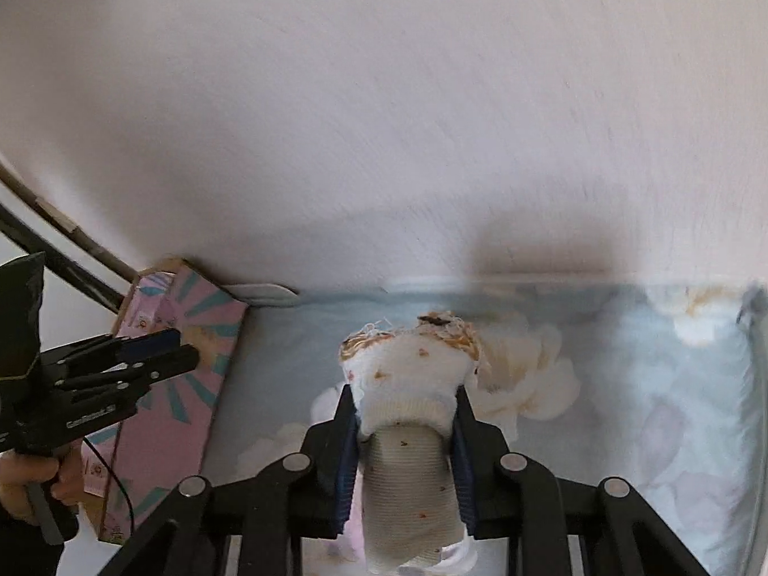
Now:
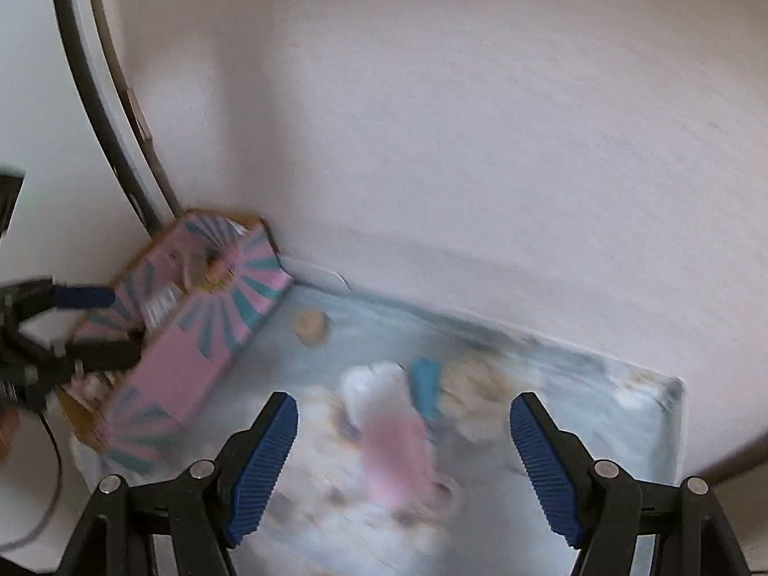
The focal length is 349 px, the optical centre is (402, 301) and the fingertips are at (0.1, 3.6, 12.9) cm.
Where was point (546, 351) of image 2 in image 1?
[553, 299]
